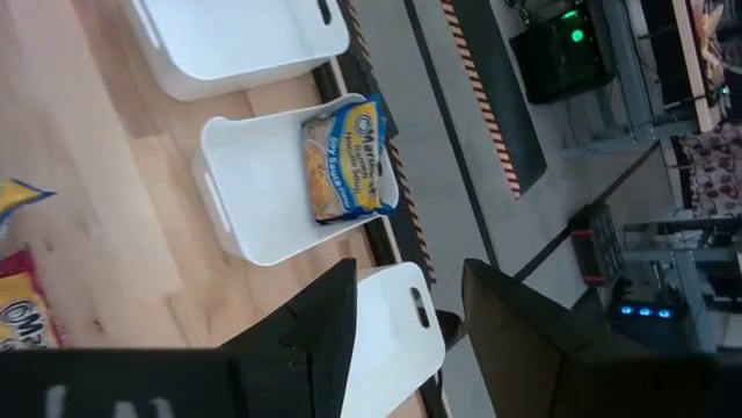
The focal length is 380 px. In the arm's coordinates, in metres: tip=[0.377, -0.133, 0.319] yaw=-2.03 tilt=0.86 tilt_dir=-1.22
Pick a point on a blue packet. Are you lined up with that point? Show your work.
Blue packet: pixel (346, 157)
Going straight down, the gripper lands at: (176, 288)
Gap right in the picture: about 0.137 m
Gap up in the picture: about 0.143 m
Picture right, in the arm's axes = (cos(yaw), sin(yaw)) = (cos(-2.03), sin(-2.03)) = (-0.443, -0.896)
Picture up, in the arm's axes = (-sin(yaw), cos(yaw)) = (0.896, -0.443)
Move = gap right * picture right + gap up * picture up = 0.137 * (-0.443, -0.896) + 0.143 * (0.896, -0.443) = (0.067, -0.186) m
Goal = tip + move = (0.377, -0.133) + (0.067, -0.186) = (0.444, -0.319) m
Distance to move = sqrt(0.067^2 + (-0.186)^2) = 0.198 m
Lined up (within 0.02 m)? 0.198 >= 0.02, so no
